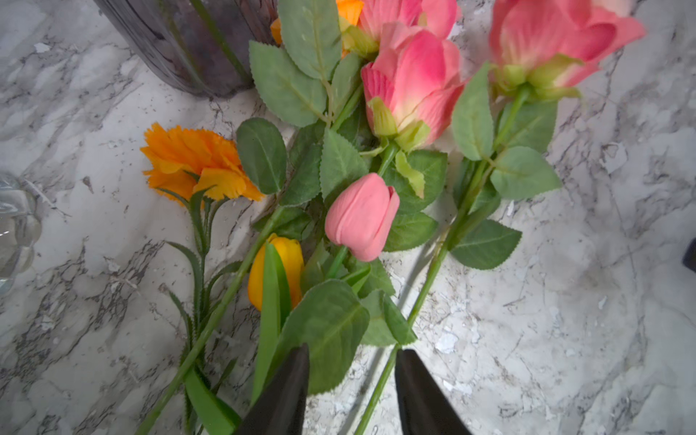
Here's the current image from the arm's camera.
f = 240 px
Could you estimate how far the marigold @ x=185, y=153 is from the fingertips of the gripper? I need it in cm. 13.9
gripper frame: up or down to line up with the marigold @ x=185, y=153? up
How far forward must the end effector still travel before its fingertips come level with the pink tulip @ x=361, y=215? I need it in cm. 5.3
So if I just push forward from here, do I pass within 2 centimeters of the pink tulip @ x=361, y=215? no
